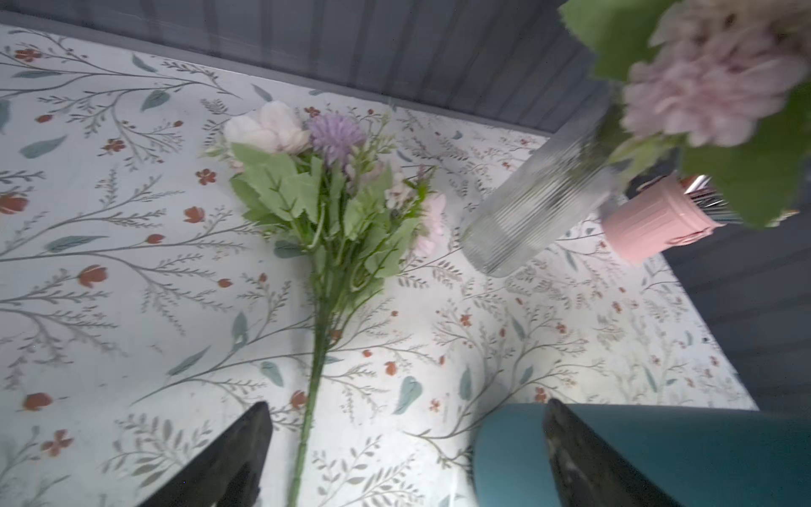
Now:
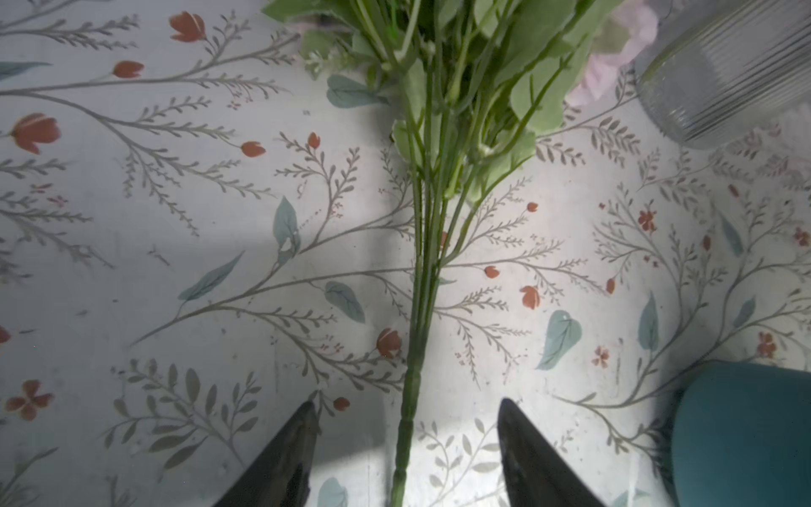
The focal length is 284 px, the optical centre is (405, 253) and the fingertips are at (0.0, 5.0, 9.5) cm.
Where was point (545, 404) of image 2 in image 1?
[397, 437]
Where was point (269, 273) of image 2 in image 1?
[226, 357]
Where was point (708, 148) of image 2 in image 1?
[503, 276]
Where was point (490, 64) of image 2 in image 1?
[354, 250]
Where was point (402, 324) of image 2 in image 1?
[307, 386]
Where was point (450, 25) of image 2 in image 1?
[335, 234]
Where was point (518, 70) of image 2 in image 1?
[367, 254]
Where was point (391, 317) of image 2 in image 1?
[301, 383]
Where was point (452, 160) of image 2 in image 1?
[336, 294]
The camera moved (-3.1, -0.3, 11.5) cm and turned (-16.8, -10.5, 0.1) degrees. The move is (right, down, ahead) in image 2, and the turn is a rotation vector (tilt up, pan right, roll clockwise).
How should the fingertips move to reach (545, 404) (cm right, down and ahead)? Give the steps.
In image 1: (397, 437)
Lens distortion: small
Corrected for the turn = (397, 437) rotated by (16.8, 10.5, -0.1) degrees = (448, 336)
Disparity in x = 448 - 545 = -97 px
Pixels from centre = 448 - 405 = 43 px
Depth = (focal length * move right - pixels from centre * move ahead) / disparity = (284 * (-3.1) - 43 * 11.5) / (-97) = (-880.4 - 494.5) / (-97) = -1374.9 / (-97) = 14.2 cm
Right of the camera: about 7.0 cm
Down from the camera: about 7.0 cm
Offset = (right, down, depth) - fingertips = (7.0, 7.0, 14.2) - (0.0, 5.0, 9.5) = (7.0, 2.0, 4.7) cm
Would closing now pinch that exact spot? no
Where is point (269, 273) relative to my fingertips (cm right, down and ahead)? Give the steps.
In image 1: (226, 357)
Lens distortion: small, but non-square pixels can throw off triangulation
Depth: about 12.3 cm
Right of the camera = (x - centre x) * depth / focal length = (269 - 405) * 12.3 / 284 = -5.9 cm
Down from the camera = (y - centre y) * depth / focal length = (273 - 253) * 12.3 / 284 = 0.9 cm
Offset = (right, down, depth) - fingertips = (-5.9, 0.9, 12.3) - (0.0, 5.0, 9.5) = (-5.9, -4.1, 2.8) cm
Would closing now pinch that exact spot? no
